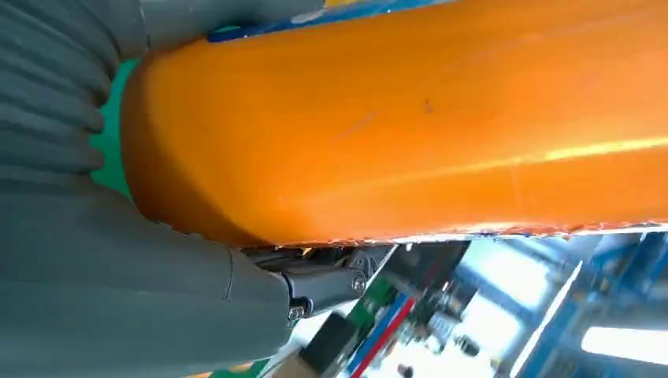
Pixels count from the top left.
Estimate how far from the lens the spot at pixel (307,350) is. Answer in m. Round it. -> Roughly 1.09 m from the viewpoint.
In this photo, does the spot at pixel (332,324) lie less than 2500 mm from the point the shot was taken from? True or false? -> true
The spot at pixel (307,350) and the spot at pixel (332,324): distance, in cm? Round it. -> It comes to 11 cm.
